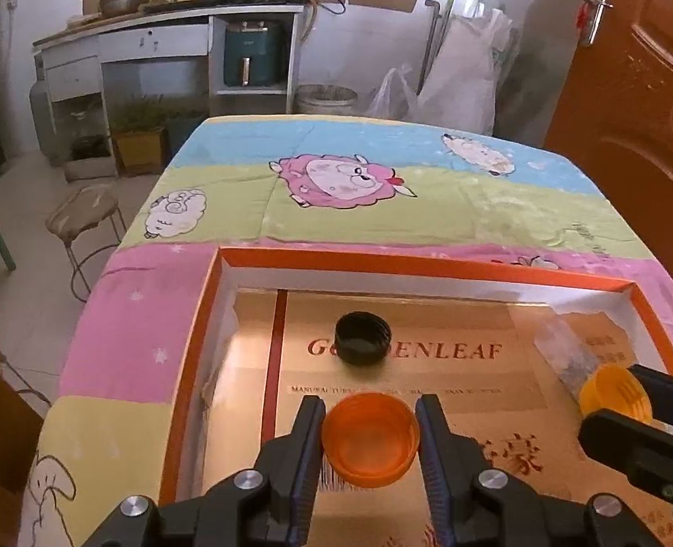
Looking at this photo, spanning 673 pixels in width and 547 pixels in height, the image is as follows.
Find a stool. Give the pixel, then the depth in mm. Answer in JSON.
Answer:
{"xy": [86, 210], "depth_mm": 938}

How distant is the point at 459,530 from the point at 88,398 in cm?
19.1

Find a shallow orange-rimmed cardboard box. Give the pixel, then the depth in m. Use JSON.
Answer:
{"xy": [414, 265], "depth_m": 0.224}

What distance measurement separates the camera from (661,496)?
0.066m

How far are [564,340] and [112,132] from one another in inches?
73.08

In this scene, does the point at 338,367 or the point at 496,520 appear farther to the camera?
the point at 338,367

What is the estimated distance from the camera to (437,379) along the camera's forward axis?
7.63 inches

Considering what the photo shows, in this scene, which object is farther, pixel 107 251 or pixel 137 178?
pixel 137 178

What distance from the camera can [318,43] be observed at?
1.605m

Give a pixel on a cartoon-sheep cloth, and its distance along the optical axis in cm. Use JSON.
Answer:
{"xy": [376, 183], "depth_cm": 35.2}

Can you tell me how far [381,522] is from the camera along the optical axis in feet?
0.449

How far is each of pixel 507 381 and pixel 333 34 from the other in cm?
185.1

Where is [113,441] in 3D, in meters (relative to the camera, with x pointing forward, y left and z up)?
(0.153, 0.112, -0.078)

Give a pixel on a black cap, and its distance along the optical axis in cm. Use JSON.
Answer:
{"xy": [363, 338], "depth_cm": 20.5}

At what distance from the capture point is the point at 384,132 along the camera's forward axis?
1.484 feet

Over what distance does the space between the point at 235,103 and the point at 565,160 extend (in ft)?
4.473

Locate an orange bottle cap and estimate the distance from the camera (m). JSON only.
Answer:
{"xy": [369, 441], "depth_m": 0.109}

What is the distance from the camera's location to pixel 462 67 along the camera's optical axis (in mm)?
1162

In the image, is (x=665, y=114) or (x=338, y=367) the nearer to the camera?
(x=338, y=367)

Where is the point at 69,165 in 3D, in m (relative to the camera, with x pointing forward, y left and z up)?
(1.524, 1.341, 0.567)

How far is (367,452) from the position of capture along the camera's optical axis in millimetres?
107

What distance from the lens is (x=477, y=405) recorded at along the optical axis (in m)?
0.182
